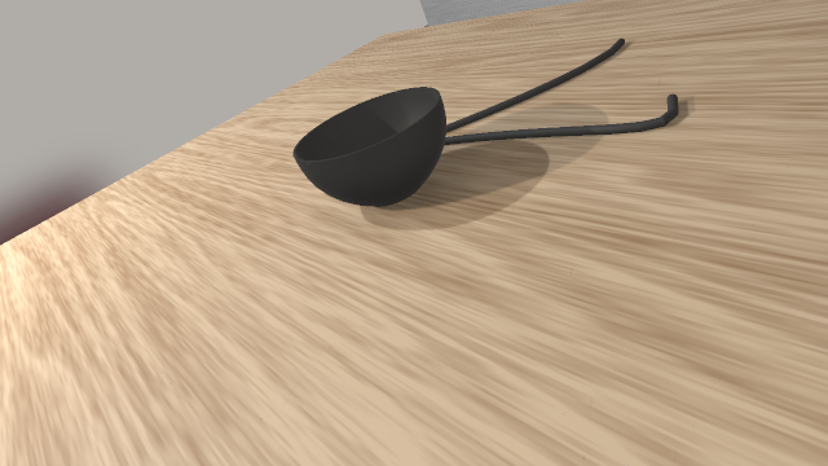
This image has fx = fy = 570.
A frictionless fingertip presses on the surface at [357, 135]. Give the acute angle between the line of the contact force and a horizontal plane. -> approx. 18 degrees
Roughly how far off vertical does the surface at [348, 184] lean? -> approx. 18 degrees
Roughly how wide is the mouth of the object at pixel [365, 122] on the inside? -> approx. 4 in
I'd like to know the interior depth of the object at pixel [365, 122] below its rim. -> approx. 2 in
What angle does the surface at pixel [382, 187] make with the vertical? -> approx. 31 degrees
